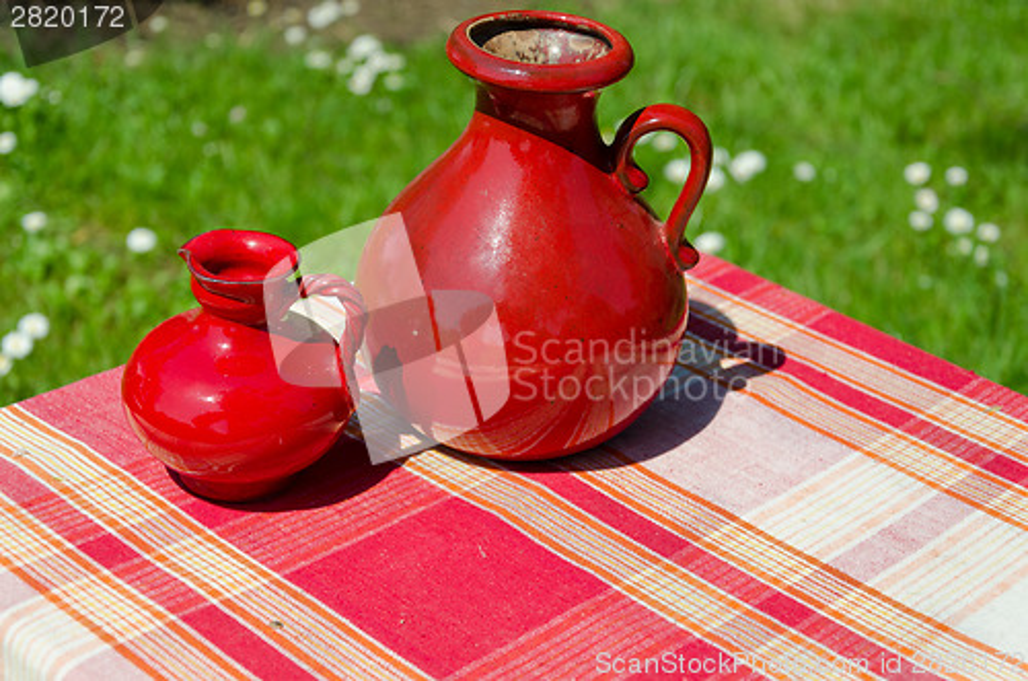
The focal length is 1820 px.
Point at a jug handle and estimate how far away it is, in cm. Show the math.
Position in the image: (691, 182)
Edges: (652, 105), (689, 268)
Size in the image = sqrt((689 - 652)**2 + (268 - 105)**2) = 167 px
True size ~ 8.9 cm
Distance from the camera = focal length * true size / size in the image = 1820 * 8.9 / 167 = 97.0 cm
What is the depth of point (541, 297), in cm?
94.6
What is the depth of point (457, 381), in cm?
96.6
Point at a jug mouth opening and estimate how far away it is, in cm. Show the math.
Position in the image: (539, 52)
Edges: (447, 44), (632, 58)
Size in the image = sqrt((632 - 447)**2 + (58 - 44)**2) = 186 px
True size ~ 10.1 cm
Distance from the camera = focal length * true size / size in the image = 1820 * 10.1 / 186 = 98.8 cm
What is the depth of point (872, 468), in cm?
102.7
